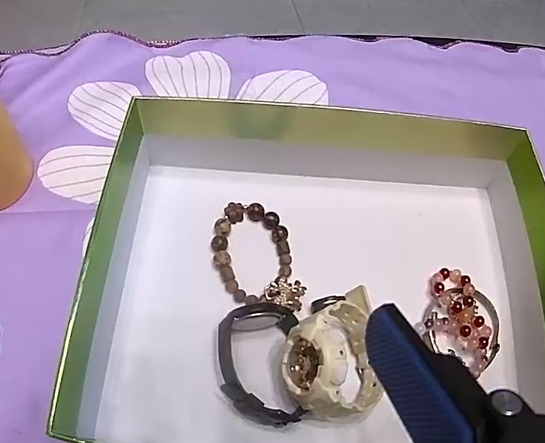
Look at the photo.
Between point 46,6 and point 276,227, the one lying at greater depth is point 46,6.
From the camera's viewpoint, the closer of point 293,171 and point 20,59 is point 293,171.
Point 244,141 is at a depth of 30 cm.
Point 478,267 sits 31 cm from the camera.
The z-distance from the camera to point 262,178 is 33 cm.
